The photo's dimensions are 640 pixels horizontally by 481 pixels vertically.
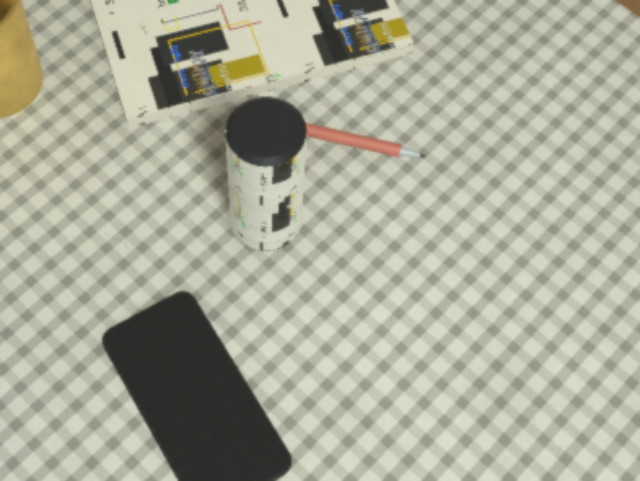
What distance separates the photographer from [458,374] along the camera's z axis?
813 millimetres

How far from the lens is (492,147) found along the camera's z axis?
2.937ft

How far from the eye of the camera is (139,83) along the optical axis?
0.89m

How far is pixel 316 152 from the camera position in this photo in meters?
0.89

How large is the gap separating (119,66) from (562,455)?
0.44 m

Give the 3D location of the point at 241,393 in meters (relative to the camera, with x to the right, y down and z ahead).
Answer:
(-0.054, 0.105, 0.791)

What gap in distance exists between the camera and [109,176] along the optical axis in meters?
0.87

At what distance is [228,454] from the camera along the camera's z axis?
77.2 centimetres

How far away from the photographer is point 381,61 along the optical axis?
926mm

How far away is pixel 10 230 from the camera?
84.7cm

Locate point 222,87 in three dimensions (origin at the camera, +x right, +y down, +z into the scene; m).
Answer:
(-0.077, -0.120, 0.894)

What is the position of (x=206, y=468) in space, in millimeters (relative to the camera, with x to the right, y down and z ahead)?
(-76, 151, 768)

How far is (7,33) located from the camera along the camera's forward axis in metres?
0.81
